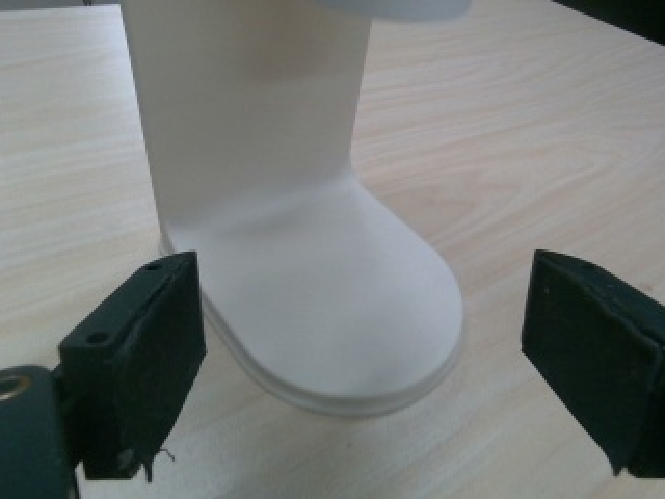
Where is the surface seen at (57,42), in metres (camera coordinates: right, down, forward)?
(-0.213, -0.160, 0.340)

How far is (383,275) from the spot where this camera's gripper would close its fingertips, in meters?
0.087

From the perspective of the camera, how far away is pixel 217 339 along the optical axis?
7.08 inches

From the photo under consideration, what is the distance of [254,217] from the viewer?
0.212 metres

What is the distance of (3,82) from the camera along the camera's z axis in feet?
0.949

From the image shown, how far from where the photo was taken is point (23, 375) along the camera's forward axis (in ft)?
0.207

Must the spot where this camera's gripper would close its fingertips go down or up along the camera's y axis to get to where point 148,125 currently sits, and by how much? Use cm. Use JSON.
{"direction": "up", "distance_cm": 5.4}

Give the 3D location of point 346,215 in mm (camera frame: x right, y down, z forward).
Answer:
(7, -17, 222)

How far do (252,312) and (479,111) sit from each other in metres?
0.266

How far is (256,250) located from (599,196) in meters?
0.226

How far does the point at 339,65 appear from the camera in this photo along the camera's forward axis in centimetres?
19.9

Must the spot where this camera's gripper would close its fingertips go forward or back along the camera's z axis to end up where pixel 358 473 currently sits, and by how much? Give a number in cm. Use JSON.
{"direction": "forward", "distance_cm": 3.6}

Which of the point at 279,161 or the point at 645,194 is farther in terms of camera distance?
the point at 645,194

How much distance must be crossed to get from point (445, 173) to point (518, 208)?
0.156 ft

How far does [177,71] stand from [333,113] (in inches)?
3.11

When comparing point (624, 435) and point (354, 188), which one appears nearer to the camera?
point (624, 435)

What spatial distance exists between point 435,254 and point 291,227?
6.8 centimetres

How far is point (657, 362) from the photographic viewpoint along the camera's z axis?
6.5cm

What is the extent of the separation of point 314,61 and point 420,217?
9.9cm

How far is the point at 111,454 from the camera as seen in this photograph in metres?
0.065

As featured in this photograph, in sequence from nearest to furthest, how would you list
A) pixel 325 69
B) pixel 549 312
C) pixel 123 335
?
1. pixel 123 335
2. pixel 549 312
3. pixel 325 69

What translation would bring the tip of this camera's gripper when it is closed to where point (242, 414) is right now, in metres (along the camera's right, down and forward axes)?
(-0.039, 0.051, 0.046)

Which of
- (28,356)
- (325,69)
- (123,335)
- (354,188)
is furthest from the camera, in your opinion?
(354,188)

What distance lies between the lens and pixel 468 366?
18.4 centimetres

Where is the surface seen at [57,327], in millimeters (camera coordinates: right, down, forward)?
(-106, 30, 170)

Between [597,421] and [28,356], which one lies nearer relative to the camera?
[597,421]

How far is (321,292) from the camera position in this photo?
19.0cm
